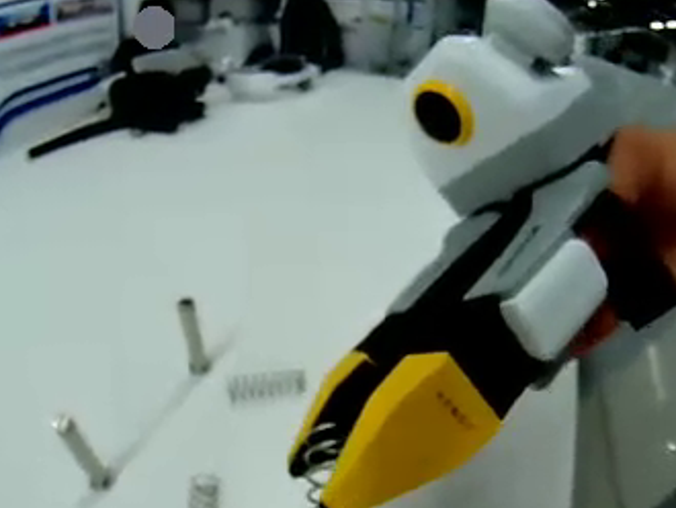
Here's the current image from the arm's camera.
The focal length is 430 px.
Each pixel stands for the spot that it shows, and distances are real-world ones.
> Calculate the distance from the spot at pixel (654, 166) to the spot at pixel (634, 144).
1.2cm
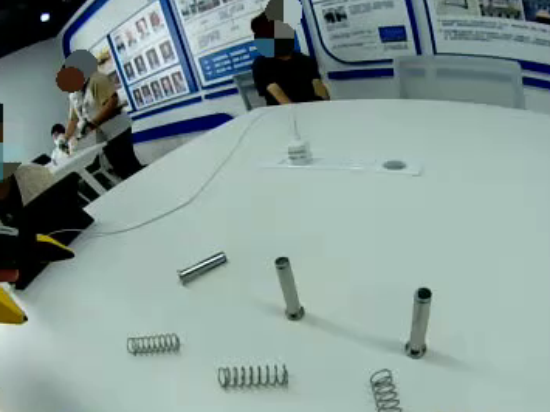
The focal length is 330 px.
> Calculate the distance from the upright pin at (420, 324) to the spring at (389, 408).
5.8cm
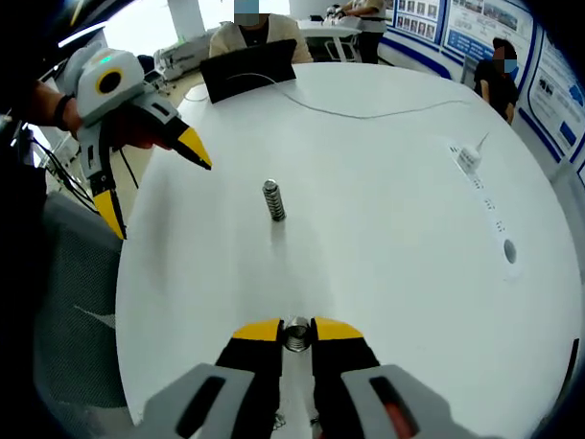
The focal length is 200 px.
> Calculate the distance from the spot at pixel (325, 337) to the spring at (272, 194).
13.5cm
